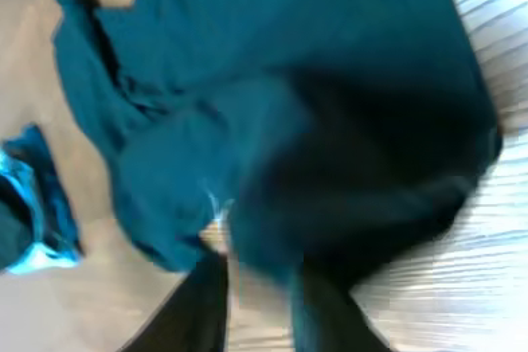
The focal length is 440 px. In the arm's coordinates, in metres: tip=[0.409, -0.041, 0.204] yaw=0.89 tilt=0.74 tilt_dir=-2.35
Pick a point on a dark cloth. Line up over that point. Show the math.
Dark cloth: at (204, 82)
Spot straight below the gripper: (513, 79)
Error right in the picture ~ -0.265 m
Error up in the picture ~ -0.055 m
Picture right, in the arm's axes = (cos(yaw), sin(yaw)) = (cos(0.89), sin(0.89)) = (0.629, 0.777)
Picture up, in the arm's axes = (-sin(yaw), cos(yaw)) = (-0.777, 0.629)
Move = error right * picture right + error up * picture up = -0.265 * (0.629, 0.777) + (-0.055) * (-0.777, 0.629) = (-0.124, -0.240) m
New position = tip + move = (0.409, -0.041) + (-0.124, -0.240) = (0.285, -0.281) m
Distance to move = sqrt((-0.124)**2 + (-0.240)**2) = 0.270 m
Lined up before moving (within 0.02 m)? 0.270 >= 0.02, so no
